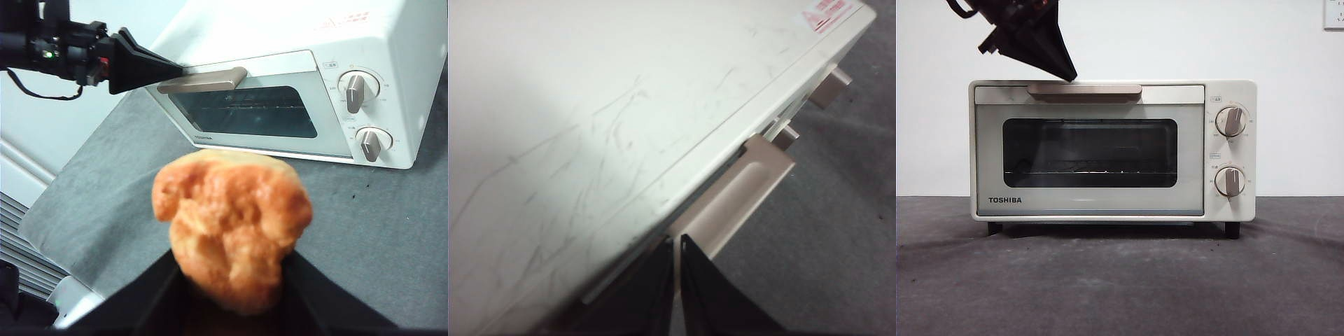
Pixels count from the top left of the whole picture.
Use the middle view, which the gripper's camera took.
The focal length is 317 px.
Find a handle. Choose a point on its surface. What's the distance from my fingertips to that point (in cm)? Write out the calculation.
Where the fingertips would meet: pixel (679, 244), depth ≈ 12.3 cm
Handle: pixel (735, 200), depth ≈ 15.3 cm
Forward = object depth − fingertip depth = 15.3 − 12.3 = 3.0 cm
Right of the fingertips ≈ 2.7 cm
Down from the fingertips ≈ -1.4 cm
Straight-line distance = √(forward² + right² + down²) = √(3.0² + 2.7² + (-1.4)²) = 4.3 cm
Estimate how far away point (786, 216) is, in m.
0.369
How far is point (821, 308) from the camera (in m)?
0.328
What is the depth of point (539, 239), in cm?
11.6
